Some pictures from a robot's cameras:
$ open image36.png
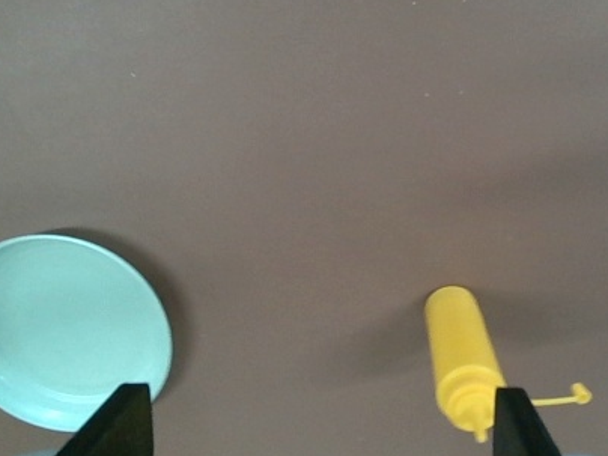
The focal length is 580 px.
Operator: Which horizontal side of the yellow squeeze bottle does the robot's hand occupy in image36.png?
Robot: Left
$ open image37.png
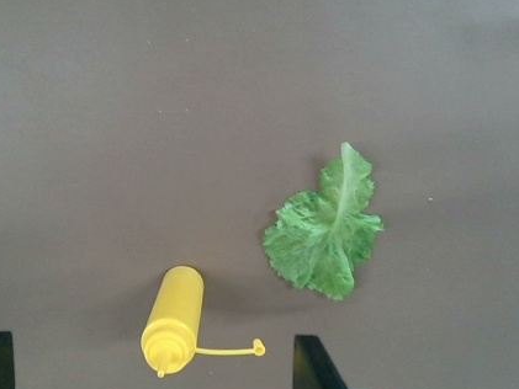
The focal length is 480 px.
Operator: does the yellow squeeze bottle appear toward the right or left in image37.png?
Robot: Left
